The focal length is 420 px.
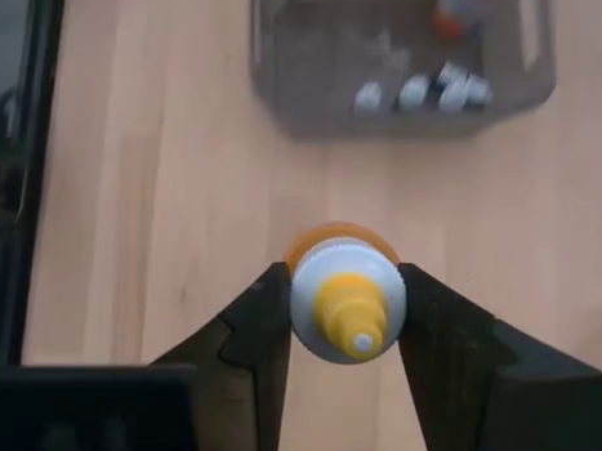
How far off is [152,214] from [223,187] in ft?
0.202

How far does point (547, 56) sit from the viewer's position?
351 mm

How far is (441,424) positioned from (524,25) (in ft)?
1.259

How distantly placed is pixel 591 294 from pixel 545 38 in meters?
0.218

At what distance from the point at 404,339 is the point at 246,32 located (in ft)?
1.084

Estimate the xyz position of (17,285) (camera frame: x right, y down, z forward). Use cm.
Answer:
(-22.5, 4.8, 32.8)

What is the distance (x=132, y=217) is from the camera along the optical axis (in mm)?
338

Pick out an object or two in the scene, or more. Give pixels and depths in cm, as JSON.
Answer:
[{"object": "shoulder", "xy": [308, 257], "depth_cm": 10.0}, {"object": "orange food coloring bottle", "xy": [347, 307], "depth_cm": 8.4}]

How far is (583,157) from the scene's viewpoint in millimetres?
343

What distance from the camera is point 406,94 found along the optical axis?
311 mm

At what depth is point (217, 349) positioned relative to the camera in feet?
0.214

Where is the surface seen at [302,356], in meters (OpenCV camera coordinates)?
(0.001, 0.102, 0.327)

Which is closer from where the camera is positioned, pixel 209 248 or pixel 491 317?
pixel 491 317

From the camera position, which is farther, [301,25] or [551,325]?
[301,25]

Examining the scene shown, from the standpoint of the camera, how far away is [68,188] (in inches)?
13.43

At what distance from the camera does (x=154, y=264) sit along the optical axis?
0.334m

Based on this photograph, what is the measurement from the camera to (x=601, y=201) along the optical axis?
33.9cm
